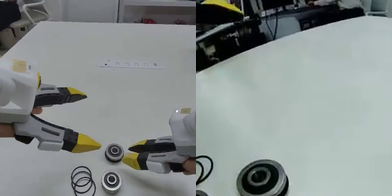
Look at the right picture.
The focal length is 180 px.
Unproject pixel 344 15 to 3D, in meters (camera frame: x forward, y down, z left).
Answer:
(1.896, -0.961, -0.624)

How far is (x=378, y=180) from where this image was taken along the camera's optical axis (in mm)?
128

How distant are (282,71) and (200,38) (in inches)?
18.18

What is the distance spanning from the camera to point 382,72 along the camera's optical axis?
0.962 feet

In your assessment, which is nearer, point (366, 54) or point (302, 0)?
point (366, 54)

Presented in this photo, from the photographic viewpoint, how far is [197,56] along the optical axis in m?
3.317

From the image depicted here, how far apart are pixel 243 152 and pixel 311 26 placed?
213.0 centimetres

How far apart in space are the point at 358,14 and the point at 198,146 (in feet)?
6.985

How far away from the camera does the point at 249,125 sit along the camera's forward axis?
0.744 feet

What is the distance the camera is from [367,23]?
29.22 inches

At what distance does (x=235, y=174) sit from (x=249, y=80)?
0.239m

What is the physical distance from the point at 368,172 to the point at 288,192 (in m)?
0.072

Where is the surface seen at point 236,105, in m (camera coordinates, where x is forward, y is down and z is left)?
(0.283, 0.012, 0.094)

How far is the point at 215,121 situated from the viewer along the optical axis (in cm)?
25.0

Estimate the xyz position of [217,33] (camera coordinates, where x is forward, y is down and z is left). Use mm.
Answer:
(650, -271, 297)

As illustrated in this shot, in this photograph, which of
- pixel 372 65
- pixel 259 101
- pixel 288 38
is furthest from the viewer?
pixel 288 38

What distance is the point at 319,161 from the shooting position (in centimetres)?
15.9

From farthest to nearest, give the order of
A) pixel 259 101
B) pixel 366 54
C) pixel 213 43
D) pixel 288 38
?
pixel 213 43
pixel 288 38
pixel 366 54
pixel 259 101

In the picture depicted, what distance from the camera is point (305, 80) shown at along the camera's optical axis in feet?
1.035

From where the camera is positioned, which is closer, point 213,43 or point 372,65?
point 372,65

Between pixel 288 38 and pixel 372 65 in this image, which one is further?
pixel 288 38

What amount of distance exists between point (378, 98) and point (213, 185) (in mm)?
227

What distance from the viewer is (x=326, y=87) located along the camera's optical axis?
27.8 cm
